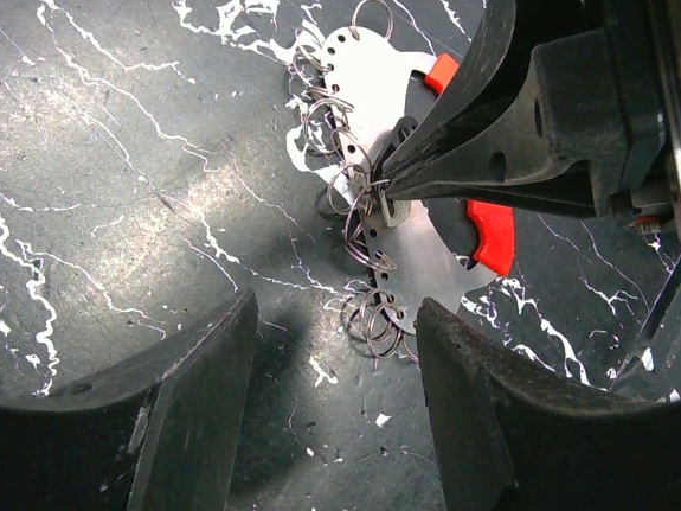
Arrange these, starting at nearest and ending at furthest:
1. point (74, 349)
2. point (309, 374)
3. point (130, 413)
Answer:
1. point (130, 413)
2. point (74, 349)
3. point (309, 374)

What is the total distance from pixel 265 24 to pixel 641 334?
265 mm

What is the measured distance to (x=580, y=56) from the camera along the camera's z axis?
0.079 metres

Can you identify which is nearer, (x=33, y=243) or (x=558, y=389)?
(x=558, y=389)

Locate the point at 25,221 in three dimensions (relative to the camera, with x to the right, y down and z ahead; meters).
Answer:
(-0.112, -0.012, 0.163)

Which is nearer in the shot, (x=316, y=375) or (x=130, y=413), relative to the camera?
(x=130, y=413)

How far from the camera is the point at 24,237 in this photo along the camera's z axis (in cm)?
16.2

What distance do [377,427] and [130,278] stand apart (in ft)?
0.385

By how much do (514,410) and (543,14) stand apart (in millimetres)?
80

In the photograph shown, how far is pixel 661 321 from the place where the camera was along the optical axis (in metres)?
0.278

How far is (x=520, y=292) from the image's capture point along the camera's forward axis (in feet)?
0.786

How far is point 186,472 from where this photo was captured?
0.276 feet

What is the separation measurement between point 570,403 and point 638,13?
0.063 m

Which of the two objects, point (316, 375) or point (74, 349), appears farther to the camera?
point (316, 375)

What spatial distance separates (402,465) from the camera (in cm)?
20.1

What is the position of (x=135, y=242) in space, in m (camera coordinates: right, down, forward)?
(-0.078, -0.005, 0.175)

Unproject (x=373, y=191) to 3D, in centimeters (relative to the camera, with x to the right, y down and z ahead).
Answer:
(1.5, -2.9, 21.0)

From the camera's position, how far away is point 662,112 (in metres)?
0.075

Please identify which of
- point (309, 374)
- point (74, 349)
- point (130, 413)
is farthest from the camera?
point (309, 374)

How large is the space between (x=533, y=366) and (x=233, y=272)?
0.417ft

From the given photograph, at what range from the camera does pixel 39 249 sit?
163 millimetres

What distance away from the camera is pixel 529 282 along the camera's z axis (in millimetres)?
243

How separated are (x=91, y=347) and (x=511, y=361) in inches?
5.62
